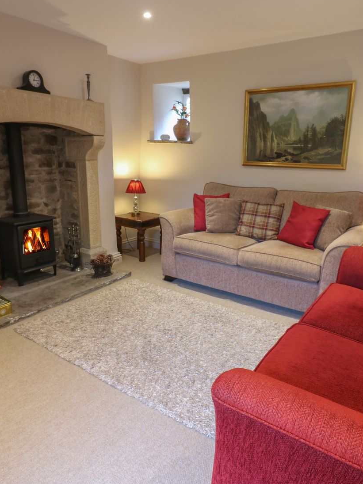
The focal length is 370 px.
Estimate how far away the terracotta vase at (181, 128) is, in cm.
462.5
